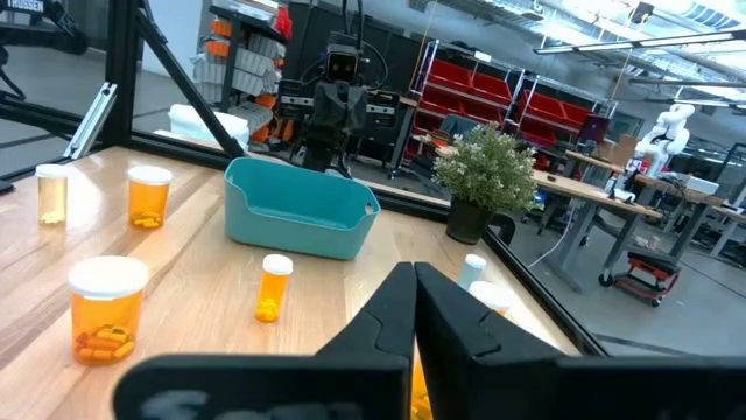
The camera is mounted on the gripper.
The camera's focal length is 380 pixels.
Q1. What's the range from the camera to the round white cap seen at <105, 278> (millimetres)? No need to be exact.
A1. 254 millimeters

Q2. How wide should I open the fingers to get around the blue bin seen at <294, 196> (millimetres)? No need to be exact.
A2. 183 millimeters

